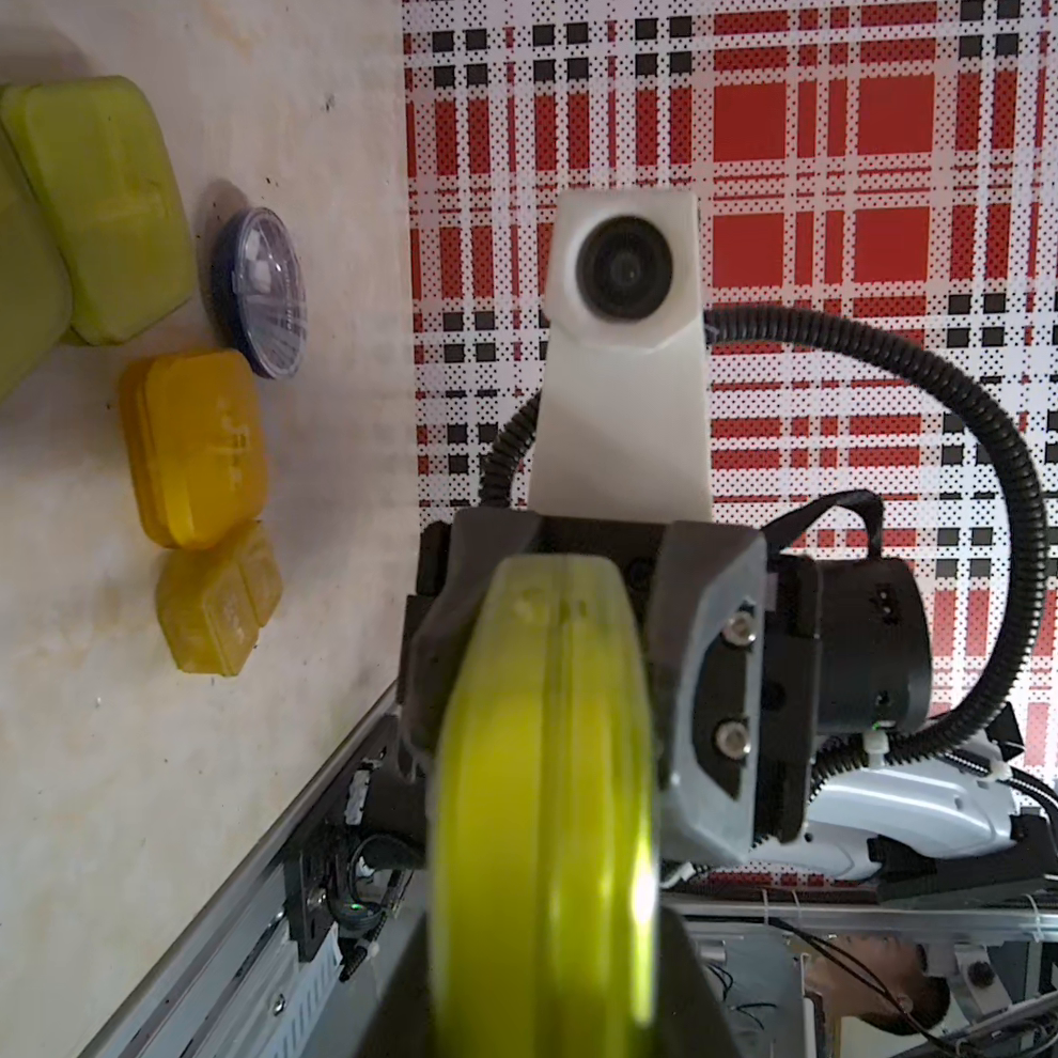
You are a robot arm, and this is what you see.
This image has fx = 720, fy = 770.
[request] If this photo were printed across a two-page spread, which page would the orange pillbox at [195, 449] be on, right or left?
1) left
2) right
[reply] 1
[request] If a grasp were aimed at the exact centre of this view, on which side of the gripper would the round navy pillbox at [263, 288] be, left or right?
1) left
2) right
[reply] 1
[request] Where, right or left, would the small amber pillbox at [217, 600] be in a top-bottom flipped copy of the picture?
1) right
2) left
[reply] 2
